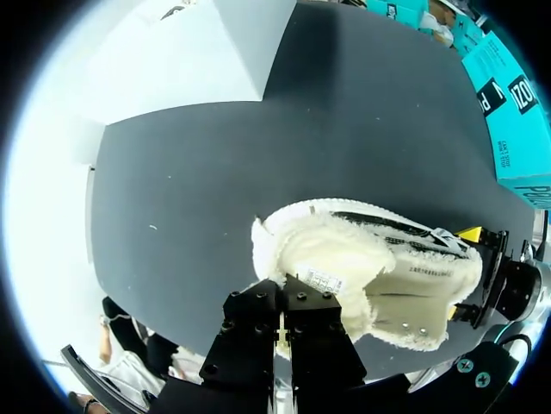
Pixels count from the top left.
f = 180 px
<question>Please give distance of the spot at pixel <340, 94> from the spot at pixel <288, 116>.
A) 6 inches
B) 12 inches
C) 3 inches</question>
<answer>C) 3 inches</answer>
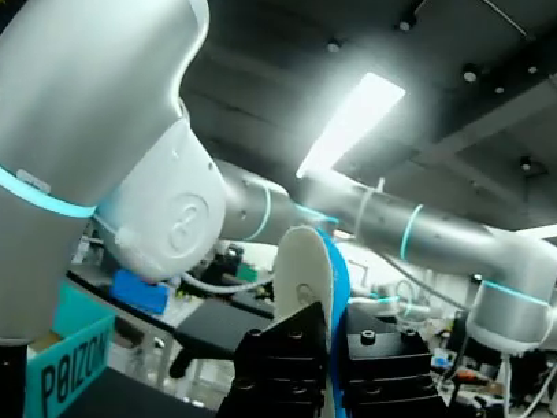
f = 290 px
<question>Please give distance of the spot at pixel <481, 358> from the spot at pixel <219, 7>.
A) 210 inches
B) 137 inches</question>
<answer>B) 137 inches</answer>
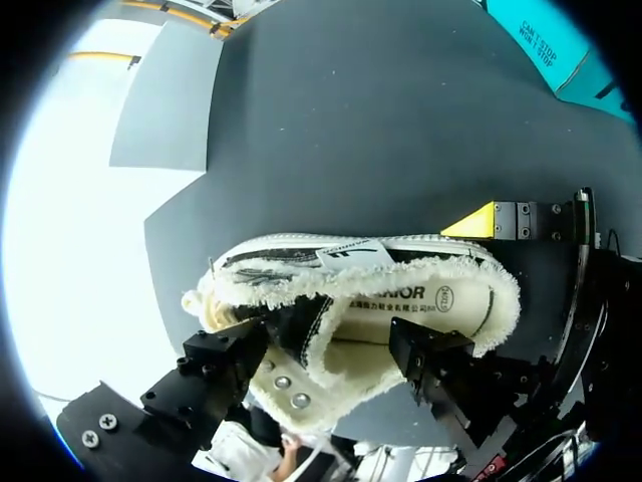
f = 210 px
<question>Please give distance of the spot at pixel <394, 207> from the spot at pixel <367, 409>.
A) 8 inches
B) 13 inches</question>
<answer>A) 8 inches</answer>
